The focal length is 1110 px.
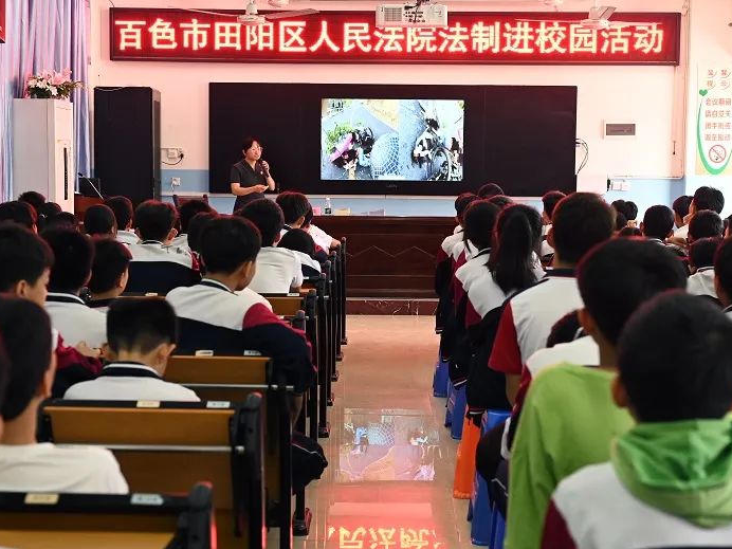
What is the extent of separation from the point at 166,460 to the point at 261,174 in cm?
797

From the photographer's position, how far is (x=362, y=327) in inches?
344

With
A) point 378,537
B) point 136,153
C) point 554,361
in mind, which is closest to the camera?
point 554,361

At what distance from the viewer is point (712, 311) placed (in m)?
1.39

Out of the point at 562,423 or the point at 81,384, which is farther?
the point at 81,384

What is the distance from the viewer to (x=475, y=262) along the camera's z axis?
449cm

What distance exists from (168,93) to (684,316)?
10.7 meters

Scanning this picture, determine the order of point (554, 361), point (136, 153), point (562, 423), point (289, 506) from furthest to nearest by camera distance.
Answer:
point (136, 153)
point (289, 506)
point (554, 361)
point (562, 423)

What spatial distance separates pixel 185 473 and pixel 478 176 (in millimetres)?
9449

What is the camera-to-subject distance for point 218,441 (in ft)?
7.67

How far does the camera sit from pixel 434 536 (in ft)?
12.5

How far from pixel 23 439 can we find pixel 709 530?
1079mm

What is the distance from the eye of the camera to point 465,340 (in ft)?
14.8

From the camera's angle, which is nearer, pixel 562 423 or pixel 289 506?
pixel 562 423

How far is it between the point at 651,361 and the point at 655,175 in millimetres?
10710

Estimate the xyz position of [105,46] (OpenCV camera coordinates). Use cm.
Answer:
(-269, -236, 1148)

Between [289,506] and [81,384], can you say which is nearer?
[81,384]

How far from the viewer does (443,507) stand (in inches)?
163

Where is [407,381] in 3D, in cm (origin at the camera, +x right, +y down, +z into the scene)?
(25, 63, 657)

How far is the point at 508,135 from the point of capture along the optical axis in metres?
11.5

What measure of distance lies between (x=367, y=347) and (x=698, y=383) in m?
6.44

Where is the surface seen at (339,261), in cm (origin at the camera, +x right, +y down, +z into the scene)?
(-18, -8, 729)

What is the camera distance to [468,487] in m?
4.23
